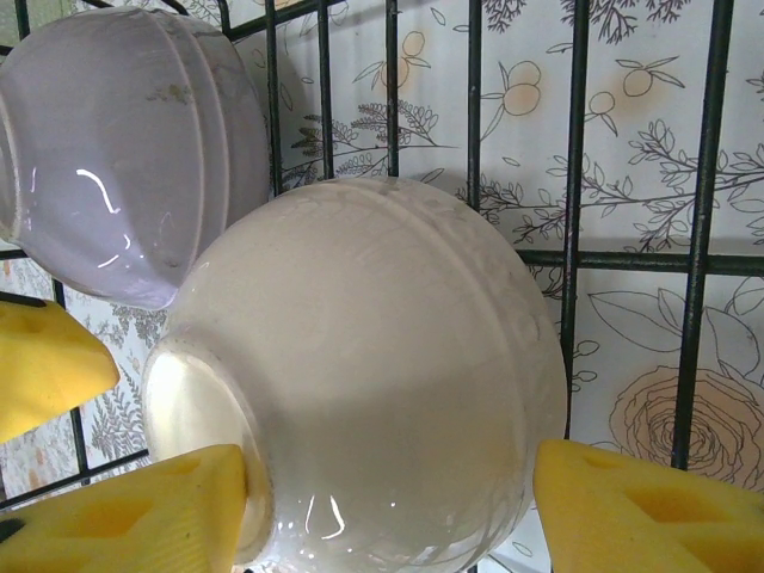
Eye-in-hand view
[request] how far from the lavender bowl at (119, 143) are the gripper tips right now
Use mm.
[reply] Around 122 mm, I'd say.
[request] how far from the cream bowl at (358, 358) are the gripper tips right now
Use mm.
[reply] Around 23 mm, I'd say.
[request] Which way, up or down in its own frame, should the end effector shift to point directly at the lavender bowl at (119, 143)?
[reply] Go up.
